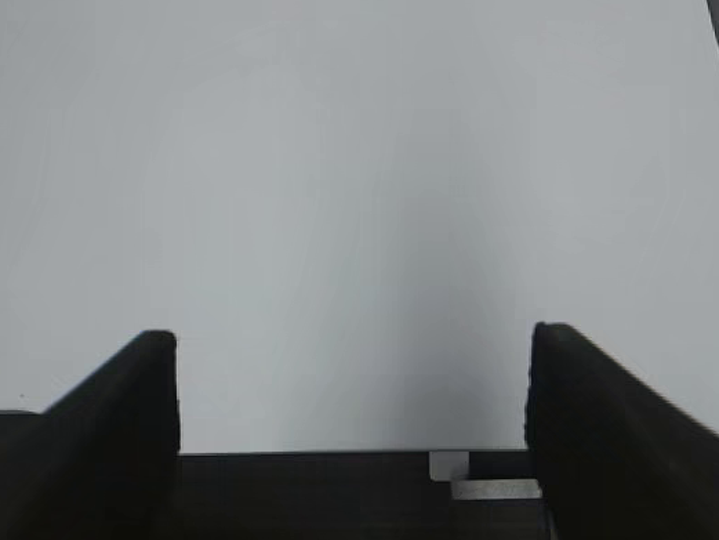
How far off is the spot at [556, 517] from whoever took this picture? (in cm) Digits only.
11.0
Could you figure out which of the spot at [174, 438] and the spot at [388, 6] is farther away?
spot at [388, 6]
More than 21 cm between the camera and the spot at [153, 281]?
yes
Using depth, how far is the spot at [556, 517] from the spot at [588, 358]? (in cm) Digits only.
2.7
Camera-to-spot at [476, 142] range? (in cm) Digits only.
43.4
